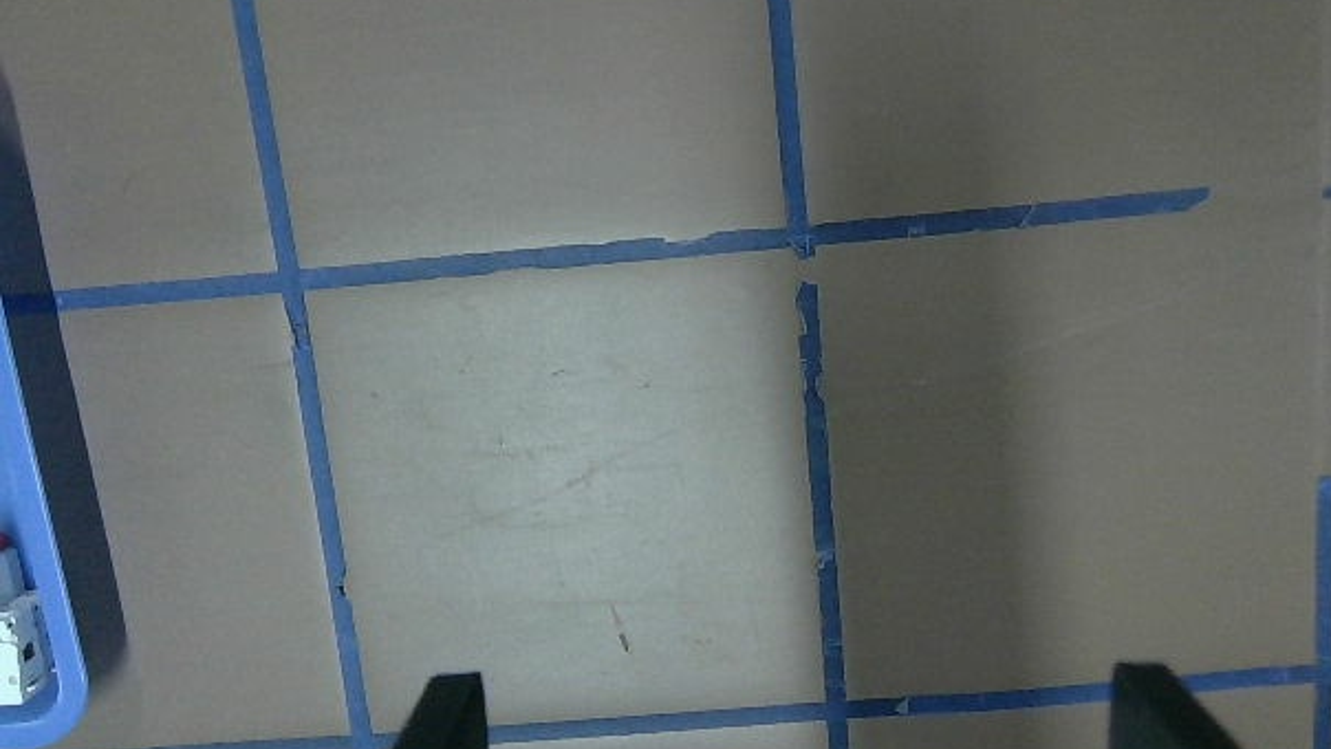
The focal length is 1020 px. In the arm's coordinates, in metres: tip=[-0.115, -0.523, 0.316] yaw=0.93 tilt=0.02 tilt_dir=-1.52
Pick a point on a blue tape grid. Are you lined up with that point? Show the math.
Blue tape grid: pixel (280, 214)
Where the gripper would land: (754, 358)
Error right in the picture ~ -0.218 m
Error up in the picture ~ 0.072 m
Picture right, in the arm's axes = (cos(yaw), sin(yaw)) = (cos(0.93), sin(0.93)) = (0.598, 0.802)
Picture up, in the arm's axes = (-sin(yaw), cos(yaw)) = (-0.802, 0.598)
Move = error right * picture right + error up * picture up = -0.218 * (0.598, 0.802) + 0.072 * (-0.802, 0.598) = (-0.188, -0.132) m
Target = tip + move = (-0.115, -0.523) + (-0.188, -0.132) = (-0.303, -0.655) m
Length of the move = sqrt((-0.188)**2 + (-0.132)**2) = 0.230 m
Lined up (within 0.02 m)? 0.230 >= 0.02, so no
